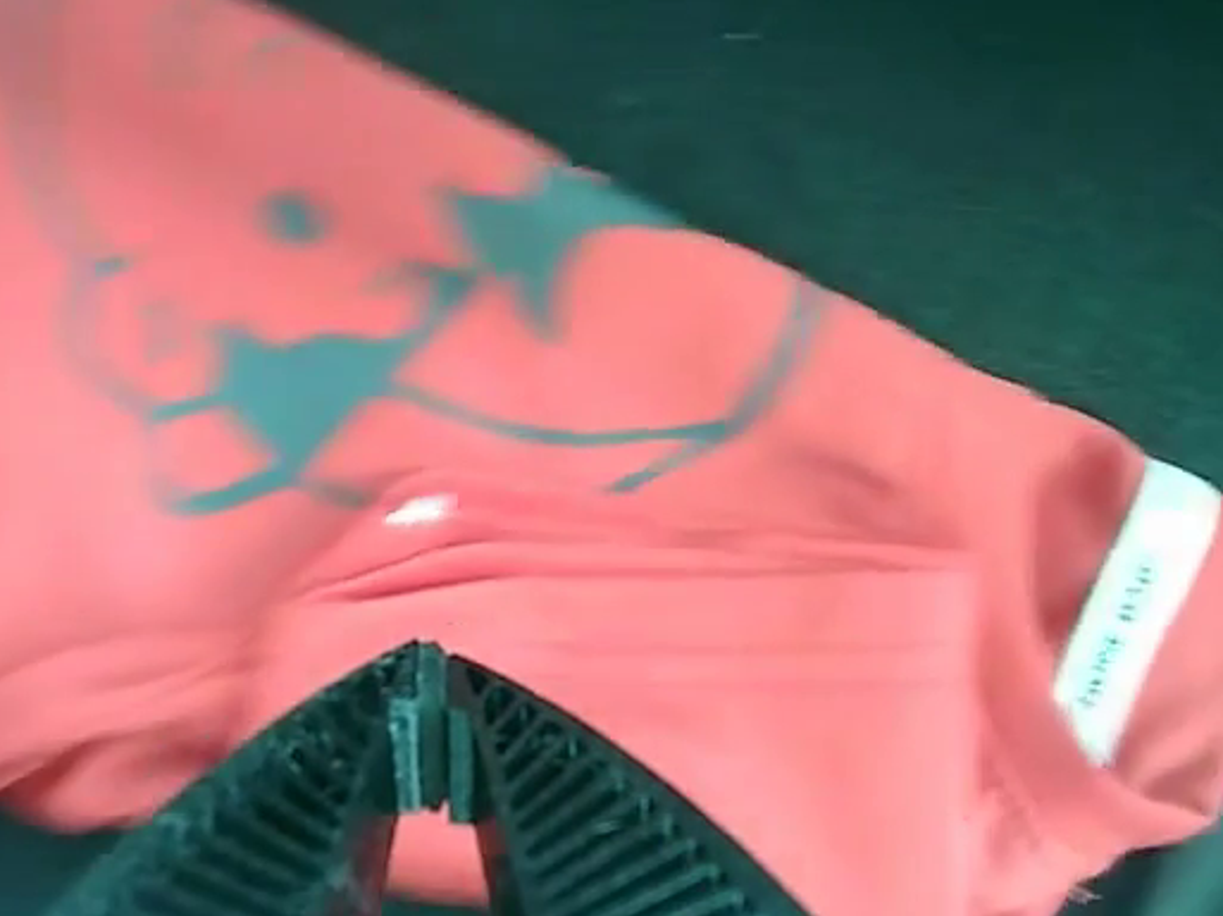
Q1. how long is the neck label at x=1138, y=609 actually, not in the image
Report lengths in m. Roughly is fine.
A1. 0.05

